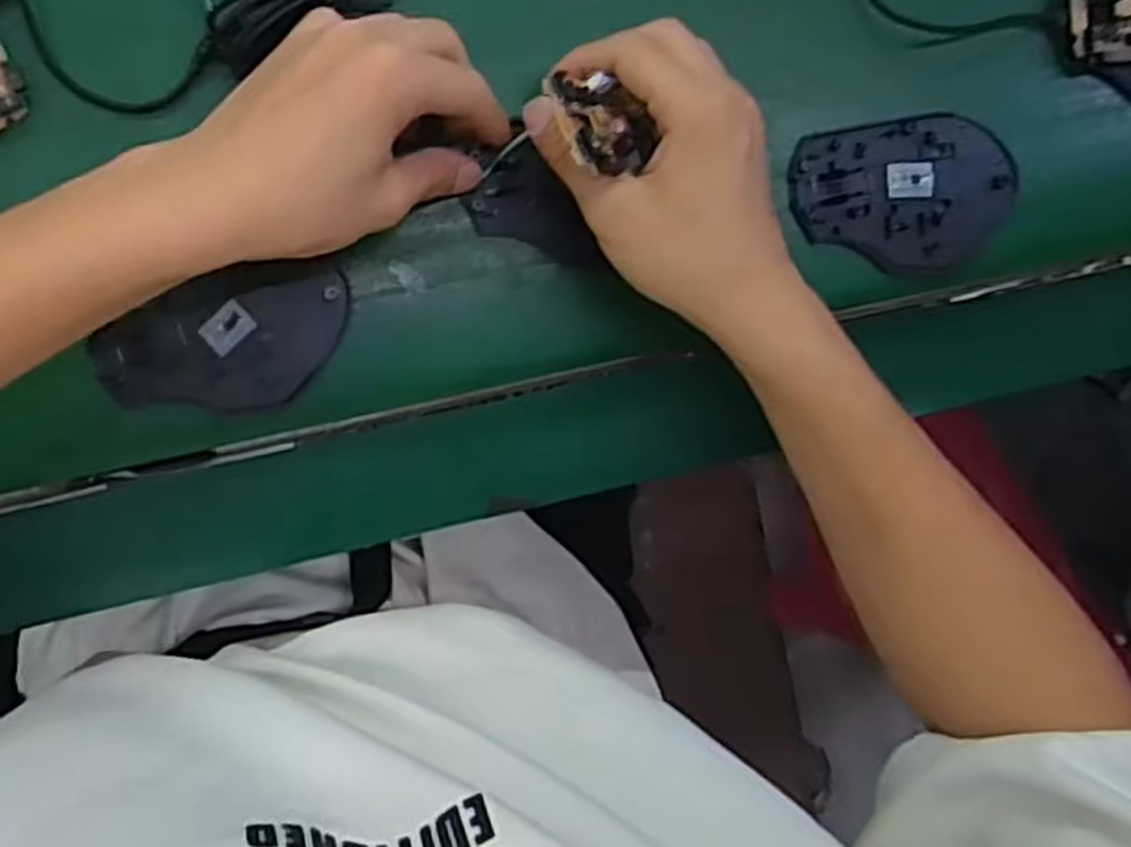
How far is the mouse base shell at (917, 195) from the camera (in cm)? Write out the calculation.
Edges: (787, 195), (1017, 195)
True size ≈ 10.9 cm
Size in pixels = 1017 − 787 = 230 px
Focal length ≈ 920 px
Depth = focal length × true size ÷ size in pixels = 920 × 10.9 ÷ 230 = 43.6 cm
